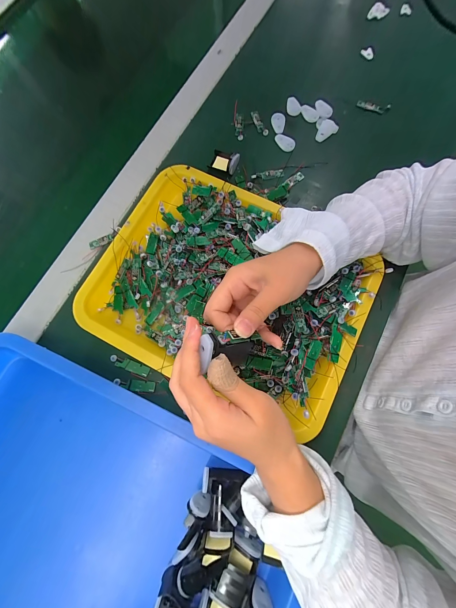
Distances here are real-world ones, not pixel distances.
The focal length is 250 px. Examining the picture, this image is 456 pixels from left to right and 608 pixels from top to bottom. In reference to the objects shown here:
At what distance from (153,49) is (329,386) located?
1357 millimetres

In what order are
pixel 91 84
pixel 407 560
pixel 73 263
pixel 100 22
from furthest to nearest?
pixel 91 84
pixel 100 22
pixel 73 263
pixel 407 560

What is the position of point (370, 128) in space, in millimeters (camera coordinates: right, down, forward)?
(242, -298, 418)

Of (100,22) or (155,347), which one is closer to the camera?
(155,347)

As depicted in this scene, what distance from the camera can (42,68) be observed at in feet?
3.42

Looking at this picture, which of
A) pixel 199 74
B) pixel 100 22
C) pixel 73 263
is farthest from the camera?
pixel 100 22

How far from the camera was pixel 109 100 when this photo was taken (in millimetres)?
1181

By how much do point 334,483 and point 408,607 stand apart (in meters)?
0.10

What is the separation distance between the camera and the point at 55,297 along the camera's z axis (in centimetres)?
34.1

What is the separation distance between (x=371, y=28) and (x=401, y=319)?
572 mm

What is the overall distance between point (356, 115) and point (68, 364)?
1.850 ft

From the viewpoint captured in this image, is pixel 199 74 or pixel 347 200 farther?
pixel 199 74

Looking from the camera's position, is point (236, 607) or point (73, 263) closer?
point (236, 607)

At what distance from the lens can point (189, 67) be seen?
104.4 centimetres

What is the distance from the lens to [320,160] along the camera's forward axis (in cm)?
38.4

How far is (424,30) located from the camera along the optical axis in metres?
0.40

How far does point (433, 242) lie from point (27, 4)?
1.47 meters

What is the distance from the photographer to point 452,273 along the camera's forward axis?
0.820ft

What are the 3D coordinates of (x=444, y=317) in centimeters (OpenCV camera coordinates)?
(20.3, 1.3, 23.1)

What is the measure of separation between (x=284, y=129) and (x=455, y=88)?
281mm

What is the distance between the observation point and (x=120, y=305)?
1.076ft

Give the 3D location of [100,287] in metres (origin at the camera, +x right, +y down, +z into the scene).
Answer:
(-0.168, -0.021, 0.325)

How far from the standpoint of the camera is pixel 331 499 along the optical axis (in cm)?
19.5
